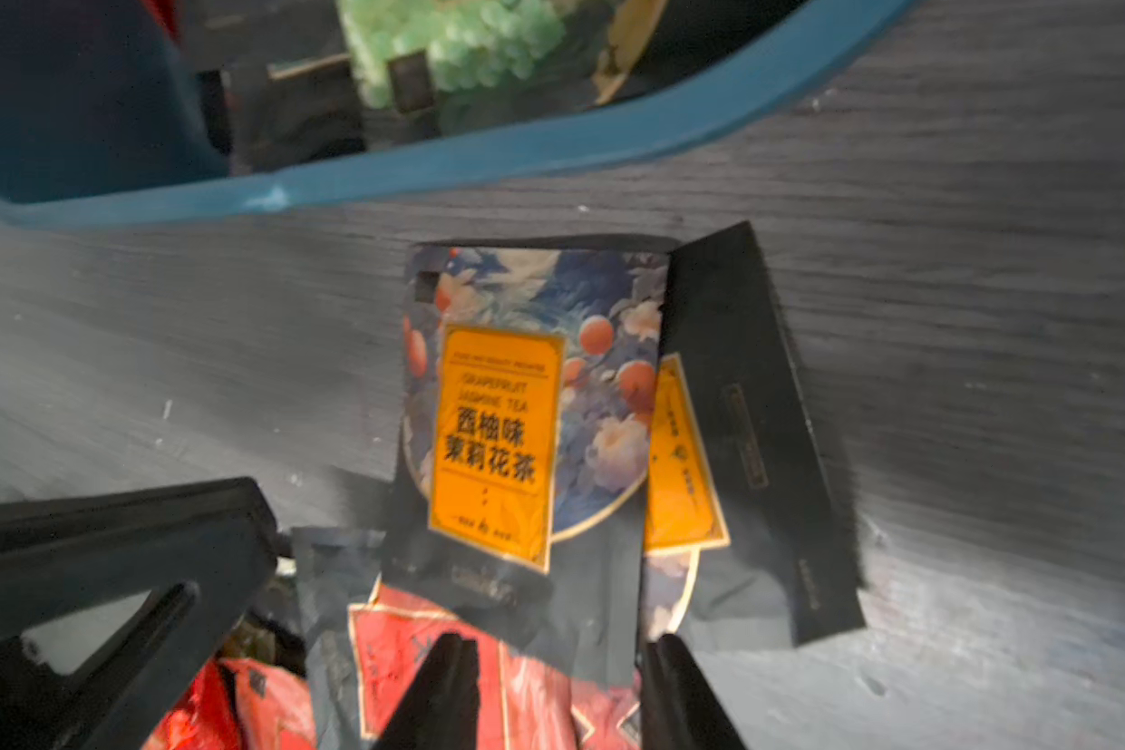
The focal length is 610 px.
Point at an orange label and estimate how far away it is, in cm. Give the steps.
Position in the image: (495, 447)
Edge pixels: (488, 550), (503, 331)
Span in the image = sqrt((503 - 488)^2 + (550 - 331)^2) = 220 px
Real span: about 5.0 cm
Distance = focal length * real span / span in the image = 610 * 5.0 / 220 = 13.9 cm
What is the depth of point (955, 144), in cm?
10.7
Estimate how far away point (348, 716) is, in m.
0.184
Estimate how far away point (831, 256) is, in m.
0.120
